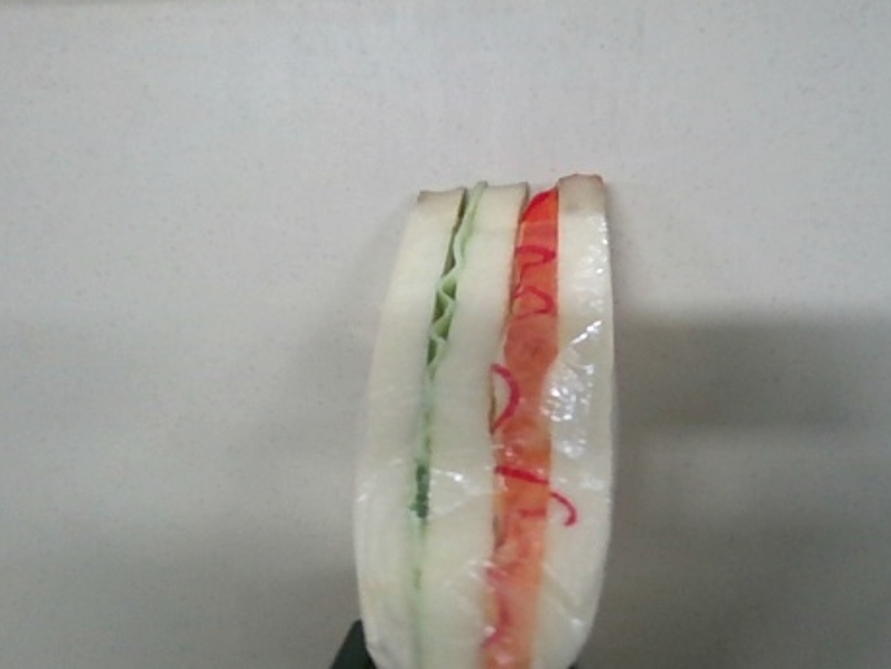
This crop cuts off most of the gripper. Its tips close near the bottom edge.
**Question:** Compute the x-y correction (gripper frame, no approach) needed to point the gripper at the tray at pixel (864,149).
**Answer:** 9.7 cm right; 11.4 cm up

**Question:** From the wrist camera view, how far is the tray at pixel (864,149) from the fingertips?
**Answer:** Around 15.4 cm

